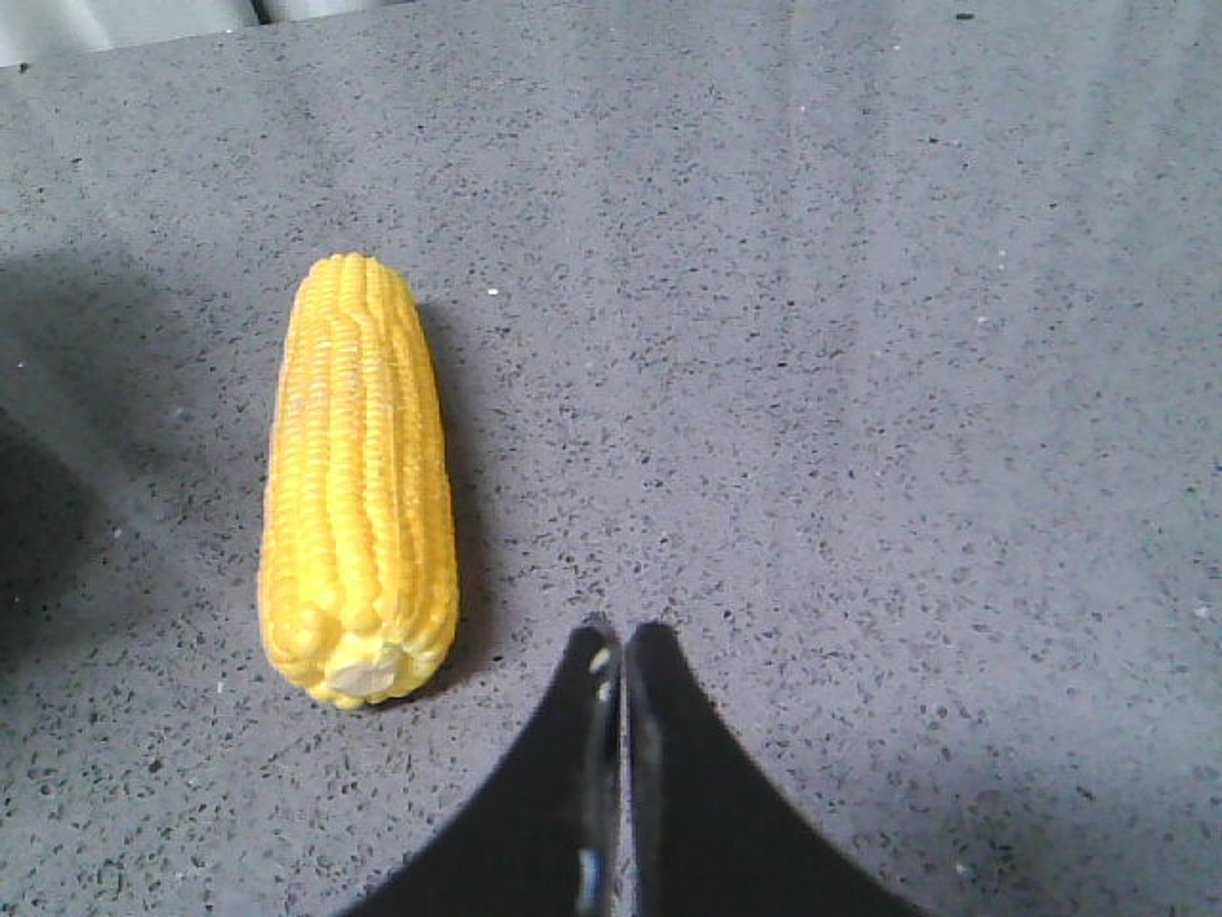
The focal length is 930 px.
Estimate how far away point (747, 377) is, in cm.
32.0
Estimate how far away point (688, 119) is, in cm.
42.5
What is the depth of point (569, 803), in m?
0.077
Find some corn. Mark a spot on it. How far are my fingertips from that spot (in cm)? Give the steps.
Where the fingertips would meet: pixel (623, 692), depth ≈ 11.7 cm
Corn: pixel (358, 572), depth ≈ 22.8 cm
Ahead = object depth − fingertip depth = 22.8 − 11.7 = 11.1 cm
Right of the fingertips ≈ -6.4 cm
Down from the fingertips ≈ 0.1 cm
Distance = √(ahead² + right² + down²) = √(11.1² + (-6.4)² + 0.1²) = 12.8 cm
